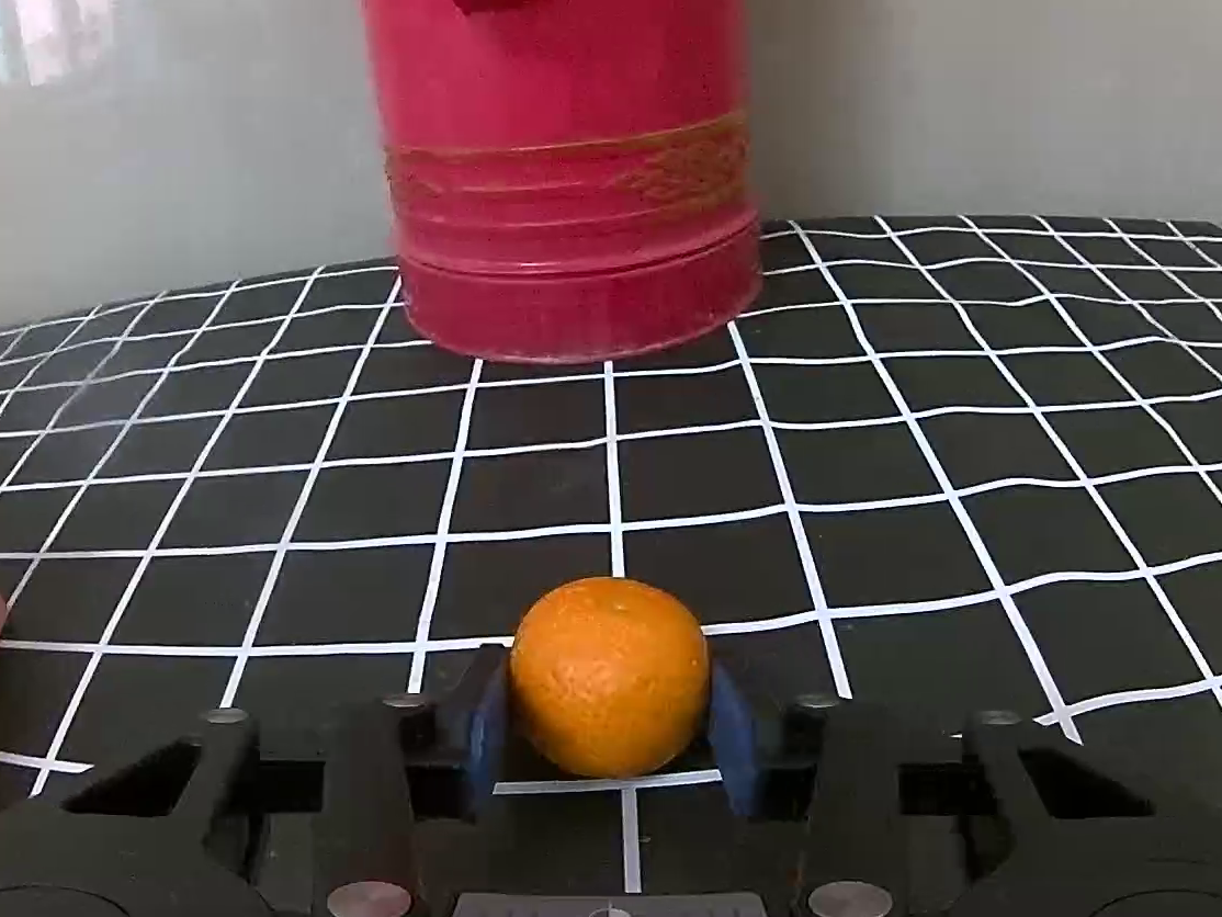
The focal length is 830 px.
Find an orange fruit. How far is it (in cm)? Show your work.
Pixel: (608, 668)
Edge pixels: (609, 577), (609, 777)
Size in the image = 777 − 577 = 200 px
Real size ≈ 3.6 cm
Depth = focal length × real size / size in the image = 830 × 3.6 / 200 = 14.9 cm
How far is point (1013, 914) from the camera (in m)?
0.052
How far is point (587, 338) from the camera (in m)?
0.277
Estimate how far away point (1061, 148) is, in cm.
37.5
